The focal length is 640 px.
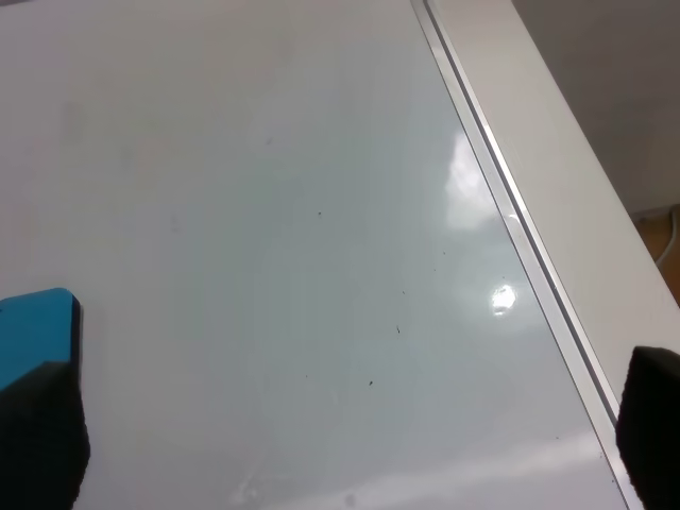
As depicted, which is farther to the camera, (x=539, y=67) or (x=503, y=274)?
(x=539, y=67)

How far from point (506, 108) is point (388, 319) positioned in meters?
0.20

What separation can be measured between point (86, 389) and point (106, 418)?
24 mm

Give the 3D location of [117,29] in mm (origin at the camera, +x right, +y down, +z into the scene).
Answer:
(-190, -199, 559)

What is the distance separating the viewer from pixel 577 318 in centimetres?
38.0

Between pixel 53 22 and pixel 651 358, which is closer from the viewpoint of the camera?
pixel 651 358

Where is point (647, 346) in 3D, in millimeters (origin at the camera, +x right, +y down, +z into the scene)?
(171, 48, 356)

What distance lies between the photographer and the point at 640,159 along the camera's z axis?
37.28 inches

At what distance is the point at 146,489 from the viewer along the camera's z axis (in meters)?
0.34

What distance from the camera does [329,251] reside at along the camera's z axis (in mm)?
417

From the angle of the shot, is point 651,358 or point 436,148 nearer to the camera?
point 651,358

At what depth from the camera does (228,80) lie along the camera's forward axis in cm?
51.2

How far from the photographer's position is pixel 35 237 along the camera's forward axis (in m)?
0.44

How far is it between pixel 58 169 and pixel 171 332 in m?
0.17

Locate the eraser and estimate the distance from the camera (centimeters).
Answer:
(37, 330), 39.0 centimeters

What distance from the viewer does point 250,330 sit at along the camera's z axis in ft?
1.27

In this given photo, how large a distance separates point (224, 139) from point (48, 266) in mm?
151

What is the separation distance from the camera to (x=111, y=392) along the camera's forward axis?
370 mm
